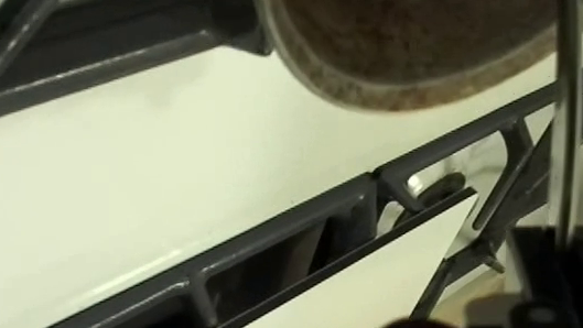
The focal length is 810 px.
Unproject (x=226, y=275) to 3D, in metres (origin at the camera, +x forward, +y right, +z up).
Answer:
(0.404, -0.031, -0.055)

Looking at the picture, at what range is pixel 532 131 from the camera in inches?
20.31

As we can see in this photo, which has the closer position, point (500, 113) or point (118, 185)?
point (118, 185)

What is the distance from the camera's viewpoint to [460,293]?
775mm

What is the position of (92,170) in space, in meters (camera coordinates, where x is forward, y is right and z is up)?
(0.290, -0.067, -0.002)

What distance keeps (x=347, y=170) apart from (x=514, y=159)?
14.7 cm

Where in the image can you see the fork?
[569,74]

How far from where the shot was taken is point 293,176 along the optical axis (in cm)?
38.4

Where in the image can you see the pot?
(420, 10)

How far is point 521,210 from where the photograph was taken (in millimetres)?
634

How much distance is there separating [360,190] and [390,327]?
1.006ft

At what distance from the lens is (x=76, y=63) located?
0.23 metres

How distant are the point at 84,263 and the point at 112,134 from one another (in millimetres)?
76

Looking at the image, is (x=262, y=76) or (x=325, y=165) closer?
(x=262, y=76)

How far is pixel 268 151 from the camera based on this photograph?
351 mm

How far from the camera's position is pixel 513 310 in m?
0.13

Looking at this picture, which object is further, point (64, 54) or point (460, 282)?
point (460, 282)

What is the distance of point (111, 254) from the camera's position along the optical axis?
1.114ft
